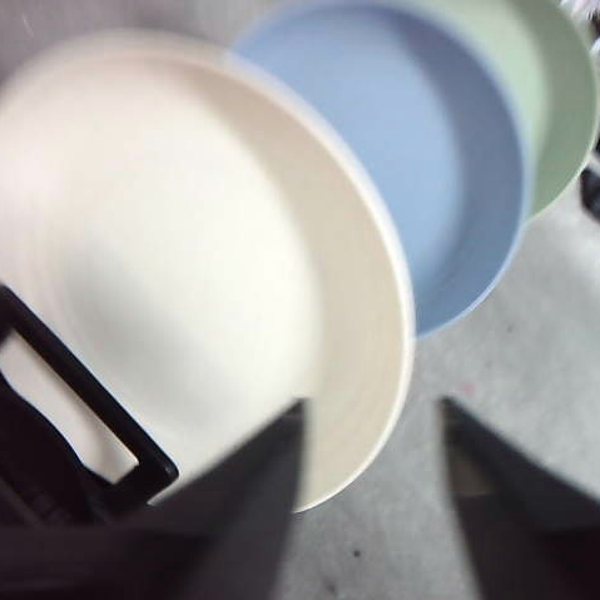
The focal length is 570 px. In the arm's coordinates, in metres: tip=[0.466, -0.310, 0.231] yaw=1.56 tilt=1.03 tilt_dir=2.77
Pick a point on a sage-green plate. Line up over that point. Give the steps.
Sage-green plate: at (537, 50)
Going straight down, the gripper lands at: (165, 553)
Offset right in the image ≈ 0.164 m
Offset up in the image ≈ 0.324 m
Image right, in the arm's axes = (cos(yaw), sin(yaw)) = (cos(1.56), sin(1.56)) = (0.011, 1.000)
Image up, in the arm's axes = (-sin(yaw), cos(yaw)) = (-1.000, 0.011)
Move = offset right × image right + offset up × image up = 0.164 × (0.011, 1.000) + 0.324 × (-1.000, 0.011) = (-0.322, 0.168) m
New position = tip + move = (0.466, -0.310) + (-0.322, 0.168) = (0.144, -0.142) m
Distance to move = √((-0.322)² + 0.168²) = 0.363 m
Already lined up (within 0.02 m)? 0.363 ≥ 0.02, so no
